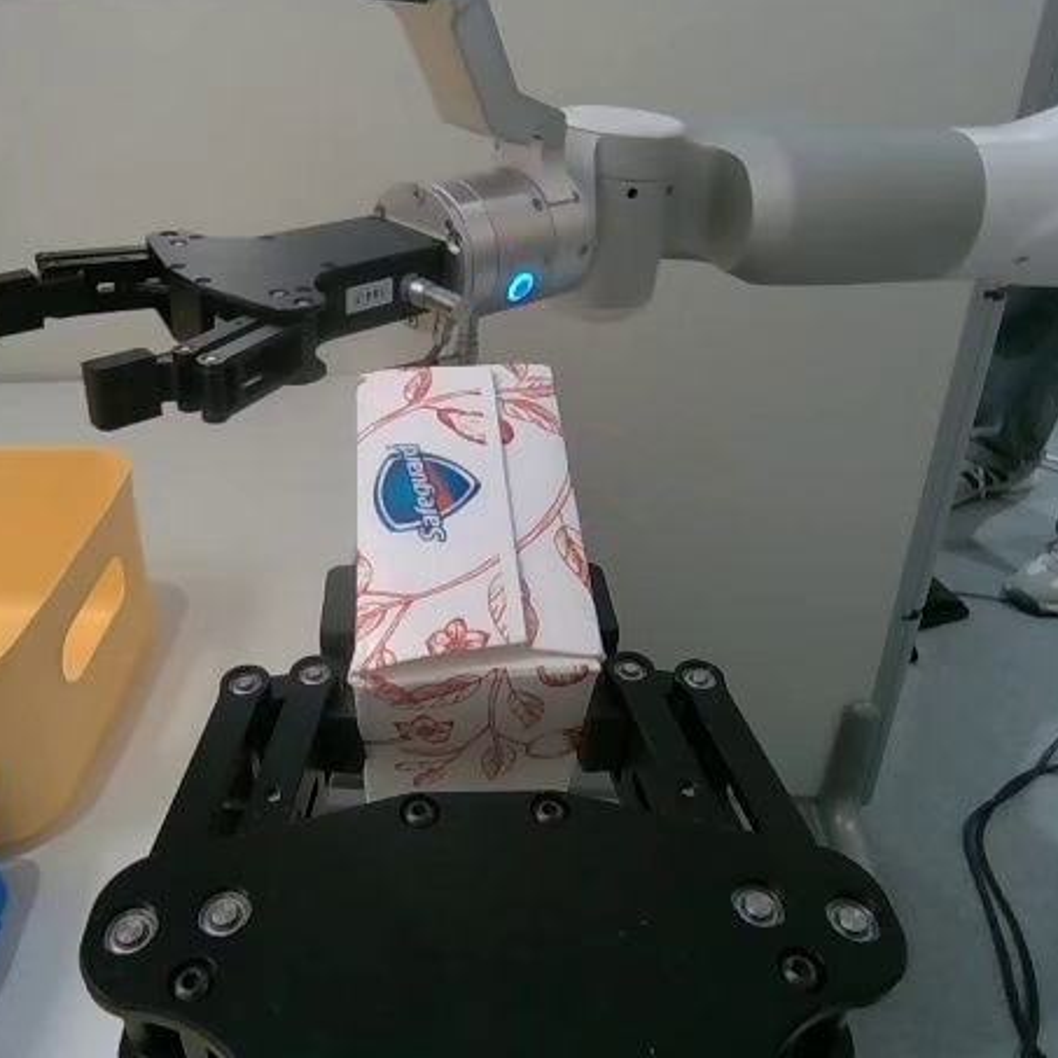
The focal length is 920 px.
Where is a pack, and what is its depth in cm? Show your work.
Position in the image: (470, 533)
Opposite edges: (358, 584), (586, 573)
Span in pixels = √((586 - 358)² + (584 - 573)²) = 228 px
Real span ≈ 3.9 cm
Distance = focal length · real span / span in pixels = 920 · 3.9 / 228 = 15.7 cm
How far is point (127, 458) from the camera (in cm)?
47.6
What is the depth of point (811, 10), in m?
0.675
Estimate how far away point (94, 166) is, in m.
0.783
